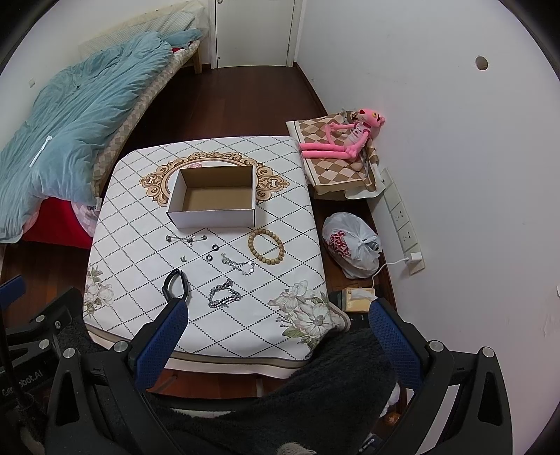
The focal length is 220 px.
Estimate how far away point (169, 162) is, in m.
0.538
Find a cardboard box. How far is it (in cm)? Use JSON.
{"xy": [212, 196], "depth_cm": 49.4}
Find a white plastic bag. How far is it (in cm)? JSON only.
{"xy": [352, 244], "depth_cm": 76.9}
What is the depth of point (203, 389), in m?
0.653
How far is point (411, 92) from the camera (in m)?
0.526
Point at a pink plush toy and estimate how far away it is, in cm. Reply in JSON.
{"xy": [368, 119], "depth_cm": 74.2}
